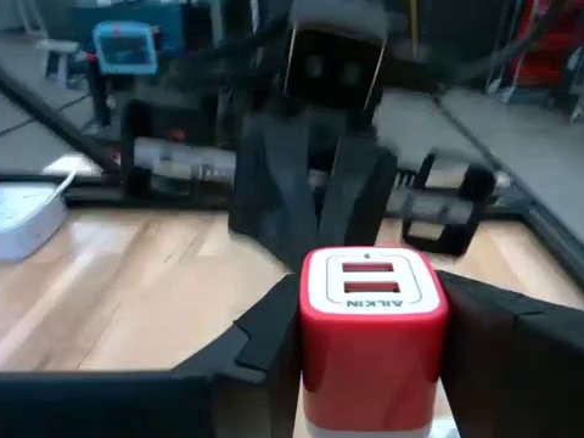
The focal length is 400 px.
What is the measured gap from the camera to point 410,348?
3.14 inches

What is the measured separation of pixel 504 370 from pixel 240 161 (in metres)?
0.14

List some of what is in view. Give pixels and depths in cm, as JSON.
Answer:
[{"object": "red USB charger cube", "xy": [372, 319], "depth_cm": 7.8}]

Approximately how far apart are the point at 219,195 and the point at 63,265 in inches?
12.39

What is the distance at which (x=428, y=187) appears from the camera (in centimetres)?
20.2

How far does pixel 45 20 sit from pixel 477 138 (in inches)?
117.43

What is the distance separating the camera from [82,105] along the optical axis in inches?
122.68

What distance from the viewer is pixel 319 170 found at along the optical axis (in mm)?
187

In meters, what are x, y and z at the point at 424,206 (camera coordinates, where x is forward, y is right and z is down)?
(0.197, 0.067, -0.006)

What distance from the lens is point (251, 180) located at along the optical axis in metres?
0.18

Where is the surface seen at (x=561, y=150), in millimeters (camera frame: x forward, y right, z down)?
(2800, 2001, -512)

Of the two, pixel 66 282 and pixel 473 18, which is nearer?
pixel 66 282

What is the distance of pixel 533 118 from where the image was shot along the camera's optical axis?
3506 millimetres

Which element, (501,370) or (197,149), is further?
(197,149)

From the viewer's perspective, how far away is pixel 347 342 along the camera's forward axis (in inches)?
3.14

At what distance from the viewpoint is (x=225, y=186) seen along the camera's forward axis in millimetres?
198
